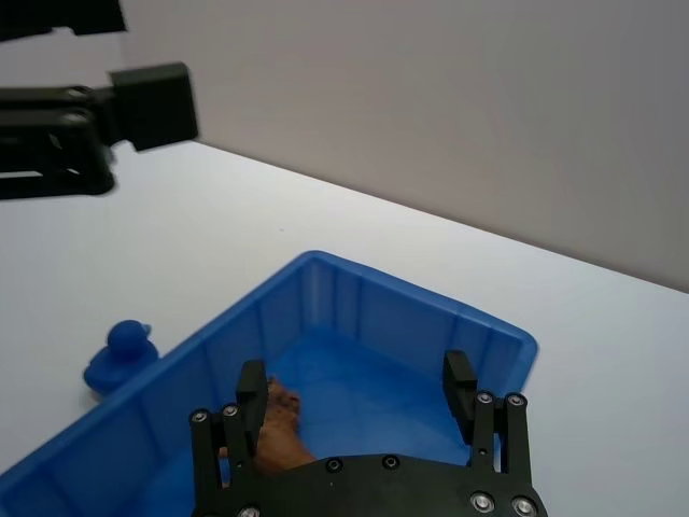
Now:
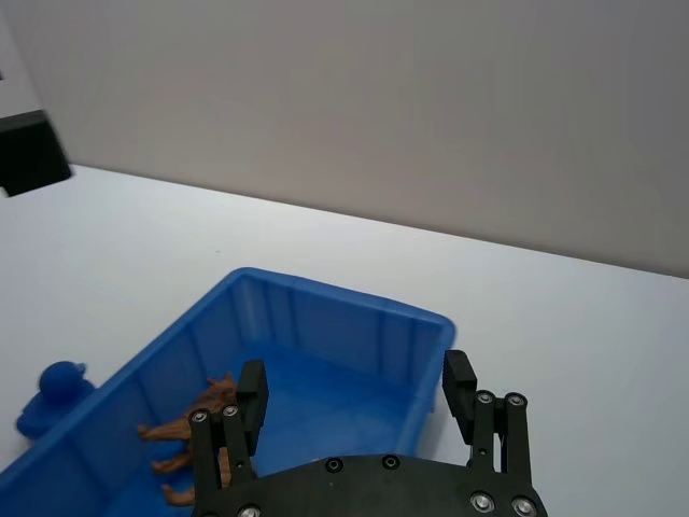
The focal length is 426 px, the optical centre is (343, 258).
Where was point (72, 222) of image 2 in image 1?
[148, 186]
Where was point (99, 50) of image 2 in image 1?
[191, 20]
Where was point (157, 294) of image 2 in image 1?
[222, 266]
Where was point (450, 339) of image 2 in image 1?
[532, 356]
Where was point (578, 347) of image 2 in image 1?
[666, 384]
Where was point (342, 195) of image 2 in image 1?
[415, 188]
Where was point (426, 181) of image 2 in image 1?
[508, 183]
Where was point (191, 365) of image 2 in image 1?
[253, 343]
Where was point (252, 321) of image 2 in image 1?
[316, 306]
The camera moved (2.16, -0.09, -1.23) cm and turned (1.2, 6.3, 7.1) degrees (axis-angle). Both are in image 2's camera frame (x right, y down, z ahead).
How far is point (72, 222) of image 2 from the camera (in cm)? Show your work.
Match in image 1: (148, 186)
Lens distortion: small
Corrected for the turn = (148, 186) rotated by (-1.2, -6.3, -7.1) degrees = (81, 220)
Disparity in x = 81 − 72 = 9 px, too small to triangulate
Estimated depth ≈ 56.3 cm
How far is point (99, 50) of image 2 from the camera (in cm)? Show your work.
Match in image 1: (191, 20)
Lens distortion: small
Corrected for the turn = (191, 20) rotated by (-1.2, -6.3, -7.1) degrees = (108, 44)
Disparity in x = 108 − 99 = 9 px, too small to triangulate
Estimated depth ≈ 59.9 cm
